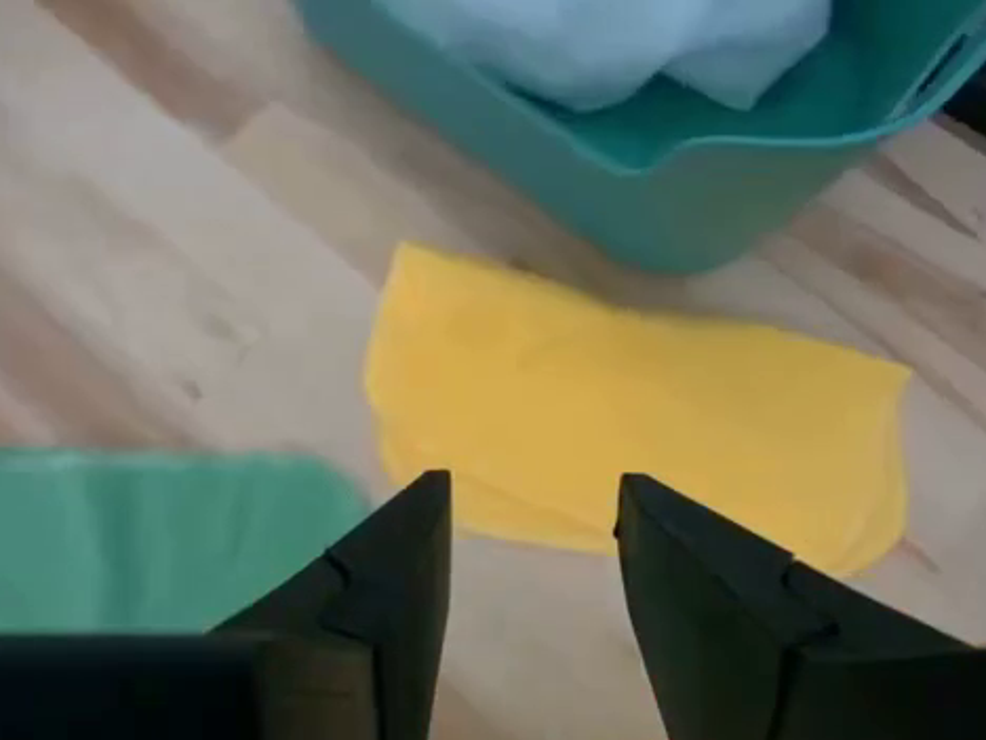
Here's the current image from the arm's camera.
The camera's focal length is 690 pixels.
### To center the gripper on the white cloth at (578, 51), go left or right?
right

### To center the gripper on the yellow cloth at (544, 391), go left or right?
right

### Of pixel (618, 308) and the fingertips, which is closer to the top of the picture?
pixel (618, 308)

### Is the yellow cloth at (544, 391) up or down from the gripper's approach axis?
down

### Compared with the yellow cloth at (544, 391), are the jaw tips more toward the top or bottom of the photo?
bottom

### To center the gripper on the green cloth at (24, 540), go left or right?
left

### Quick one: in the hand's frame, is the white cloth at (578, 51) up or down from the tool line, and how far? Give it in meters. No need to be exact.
0.08 m up

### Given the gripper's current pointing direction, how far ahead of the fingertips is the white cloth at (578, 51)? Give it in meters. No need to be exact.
0.20 m

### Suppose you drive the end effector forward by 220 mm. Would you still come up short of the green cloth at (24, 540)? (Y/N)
N

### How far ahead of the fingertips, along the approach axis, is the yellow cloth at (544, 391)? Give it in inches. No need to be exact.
6 in

